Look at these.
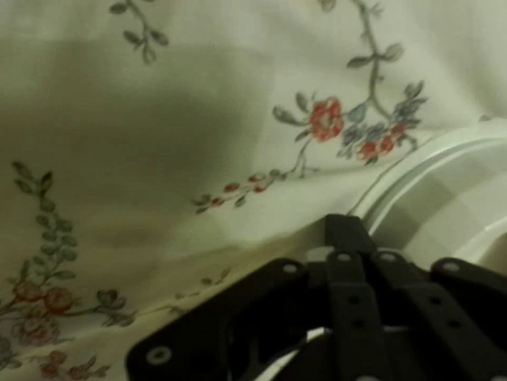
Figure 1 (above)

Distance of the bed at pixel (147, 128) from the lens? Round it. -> approximately 13 centimeters
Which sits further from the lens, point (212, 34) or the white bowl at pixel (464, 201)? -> the white bowl at pixel (464, 201)
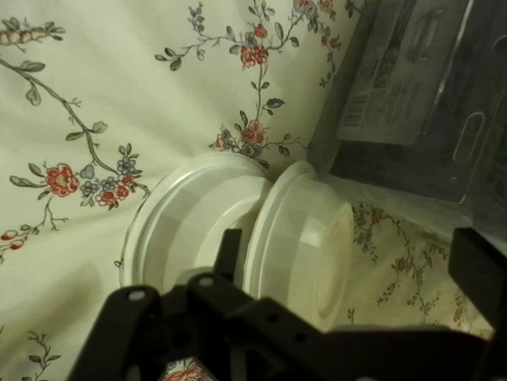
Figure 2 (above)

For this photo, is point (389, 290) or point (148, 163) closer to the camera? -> point (148, 163)
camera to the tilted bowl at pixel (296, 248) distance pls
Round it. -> approximately 23 centimeters
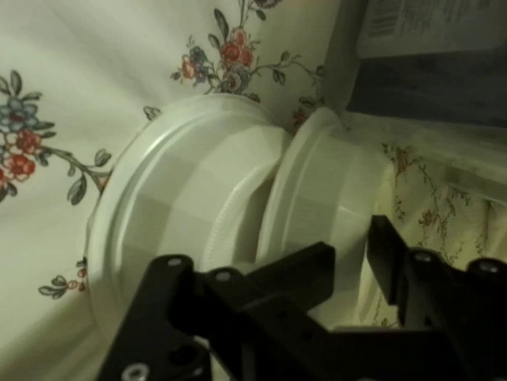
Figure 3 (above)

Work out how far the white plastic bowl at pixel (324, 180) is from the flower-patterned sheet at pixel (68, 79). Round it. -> approximately 10 centimeters
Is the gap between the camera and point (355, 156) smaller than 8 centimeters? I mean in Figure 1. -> no
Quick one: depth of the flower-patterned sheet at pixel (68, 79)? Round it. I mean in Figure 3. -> approximately 12 centimeters
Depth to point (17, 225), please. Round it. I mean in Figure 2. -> approximately 18 centimeters
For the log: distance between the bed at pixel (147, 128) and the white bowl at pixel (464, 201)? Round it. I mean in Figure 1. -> approximately 12 centimeters
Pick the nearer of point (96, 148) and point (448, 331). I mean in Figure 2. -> point (448, 331)
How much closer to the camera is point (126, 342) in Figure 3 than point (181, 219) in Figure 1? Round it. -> 6 centimeters
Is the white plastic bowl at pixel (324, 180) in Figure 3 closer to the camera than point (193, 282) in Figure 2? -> no
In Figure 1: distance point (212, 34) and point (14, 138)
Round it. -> approximately 7 centimeters
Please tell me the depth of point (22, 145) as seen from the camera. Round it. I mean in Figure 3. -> approximately 12 centimeters
